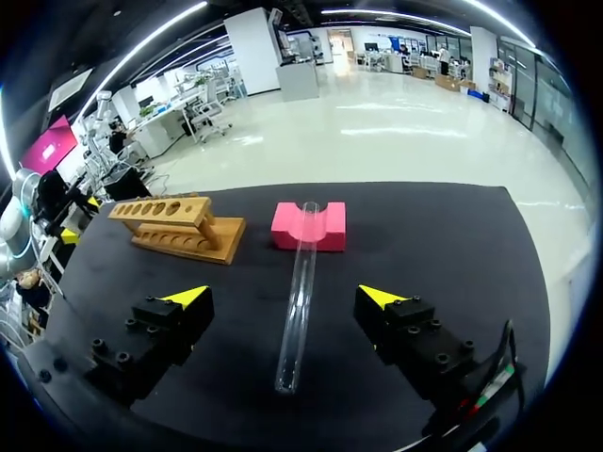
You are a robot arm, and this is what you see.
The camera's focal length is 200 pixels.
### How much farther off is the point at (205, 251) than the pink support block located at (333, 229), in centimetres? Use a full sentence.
The additional distance from the camera to the point at (205, 251), beyond the pink support block located at (333, 229), is 4.6 centimetres.

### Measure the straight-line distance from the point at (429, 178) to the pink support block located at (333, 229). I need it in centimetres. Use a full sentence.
The point at (429, 178) and the pink support block located at (333, 229) are 168.6 centimetres apart.

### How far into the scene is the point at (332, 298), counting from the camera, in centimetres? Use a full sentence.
Measured from the camera, the point at (332, 298) is 18.6 centimetres away.

